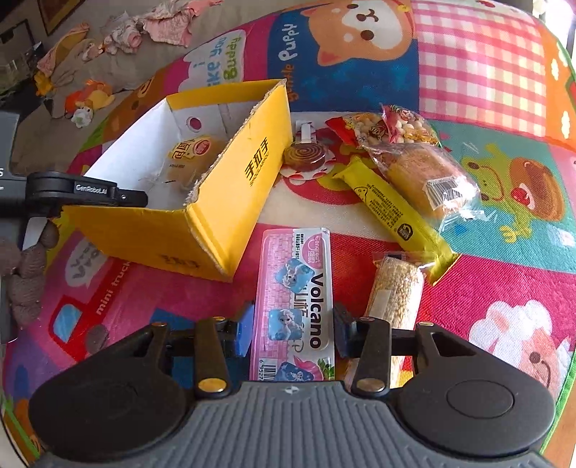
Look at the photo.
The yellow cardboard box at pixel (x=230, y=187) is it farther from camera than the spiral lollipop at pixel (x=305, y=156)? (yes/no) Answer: no
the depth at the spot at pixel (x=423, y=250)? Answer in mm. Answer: 173
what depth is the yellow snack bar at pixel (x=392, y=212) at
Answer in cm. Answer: 19.5
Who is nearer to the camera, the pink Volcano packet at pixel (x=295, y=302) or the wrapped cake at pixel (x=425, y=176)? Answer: pink Volcano packet
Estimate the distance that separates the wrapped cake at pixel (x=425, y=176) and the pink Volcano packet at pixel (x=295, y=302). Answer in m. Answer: 0.136
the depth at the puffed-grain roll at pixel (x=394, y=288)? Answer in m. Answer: 0.153
